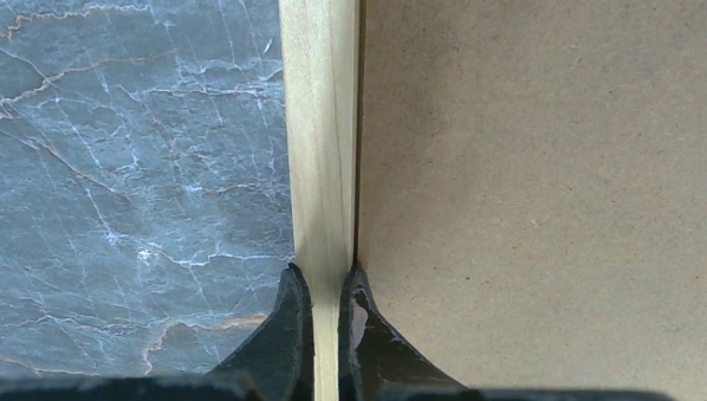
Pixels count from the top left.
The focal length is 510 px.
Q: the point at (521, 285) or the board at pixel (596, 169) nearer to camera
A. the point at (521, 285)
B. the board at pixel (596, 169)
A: B. the board at pixel (596, 169)
